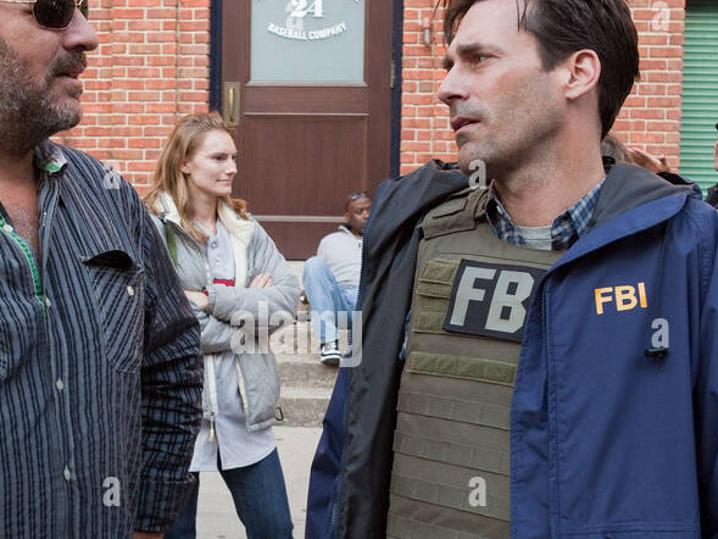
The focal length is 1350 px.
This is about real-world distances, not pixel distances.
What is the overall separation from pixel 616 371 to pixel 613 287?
0.15 meters

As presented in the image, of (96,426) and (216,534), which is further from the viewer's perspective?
(216,534)

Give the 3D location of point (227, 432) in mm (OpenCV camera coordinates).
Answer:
(-499, 616, 5064)

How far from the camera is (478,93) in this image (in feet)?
8.58

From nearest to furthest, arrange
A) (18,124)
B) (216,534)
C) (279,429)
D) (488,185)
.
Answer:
(18,124)
(488,185)
(216,534)
(279,429)

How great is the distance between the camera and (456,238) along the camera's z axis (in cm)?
271

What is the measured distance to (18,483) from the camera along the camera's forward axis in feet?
6.96

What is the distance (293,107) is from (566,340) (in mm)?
8215

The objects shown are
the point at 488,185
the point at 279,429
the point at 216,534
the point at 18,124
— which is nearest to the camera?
the point at 18,124

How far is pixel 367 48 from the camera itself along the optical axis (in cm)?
1040

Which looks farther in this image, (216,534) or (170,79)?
(170,79)

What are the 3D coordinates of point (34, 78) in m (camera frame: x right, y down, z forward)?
(-0.53, -0.31, 2.23)

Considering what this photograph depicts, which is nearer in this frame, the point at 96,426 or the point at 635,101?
the point at 96,426

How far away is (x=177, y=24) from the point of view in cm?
1034

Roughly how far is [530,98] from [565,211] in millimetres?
225

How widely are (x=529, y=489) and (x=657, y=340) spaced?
13.6 inches

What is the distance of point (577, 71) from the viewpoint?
2.63m

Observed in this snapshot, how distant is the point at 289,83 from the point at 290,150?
1.66 ft

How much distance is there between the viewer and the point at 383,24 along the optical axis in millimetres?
10409

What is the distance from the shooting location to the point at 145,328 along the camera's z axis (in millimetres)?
2597

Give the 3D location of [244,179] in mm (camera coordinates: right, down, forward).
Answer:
(-892, -691, 10537)

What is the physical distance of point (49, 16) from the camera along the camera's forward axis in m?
2.24

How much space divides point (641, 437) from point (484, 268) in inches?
17.9
